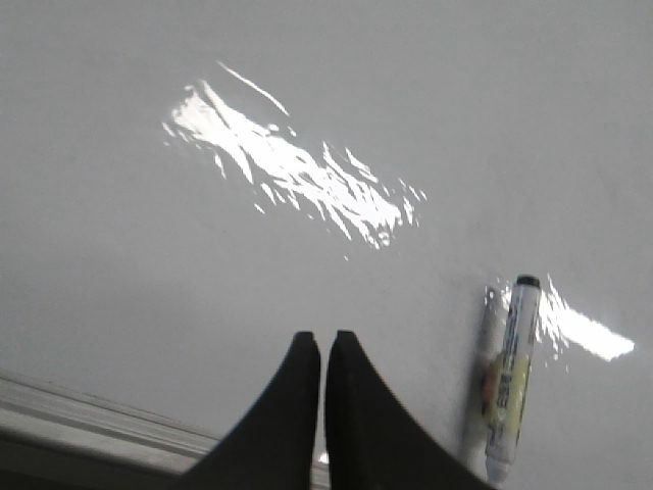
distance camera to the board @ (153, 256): 20.2 cm.
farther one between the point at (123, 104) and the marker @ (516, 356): The marker @ (516, 356).
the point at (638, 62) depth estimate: 42.5 cm.
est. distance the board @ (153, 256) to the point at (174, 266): 0.9 cm.
